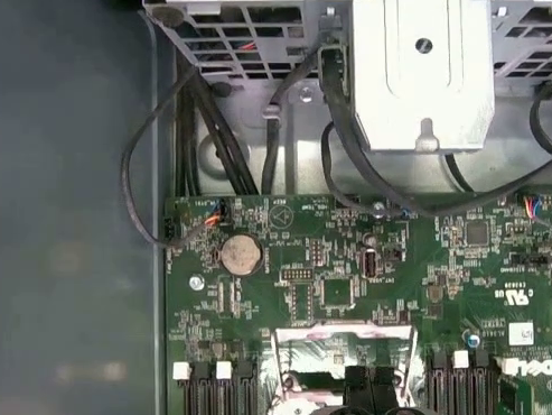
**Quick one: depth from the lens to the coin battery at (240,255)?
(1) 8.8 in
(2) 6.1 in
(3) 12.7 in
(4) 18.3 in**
(1)

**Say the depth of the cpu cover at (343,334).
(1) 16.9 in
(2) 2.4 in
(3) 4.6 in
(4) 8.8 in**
(4)

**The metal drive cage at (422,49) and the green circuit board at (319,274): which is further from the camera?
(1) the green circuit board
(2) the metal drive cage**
(1)

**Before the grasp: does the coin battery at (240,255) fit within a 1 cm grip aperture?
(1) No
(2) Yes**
(1)

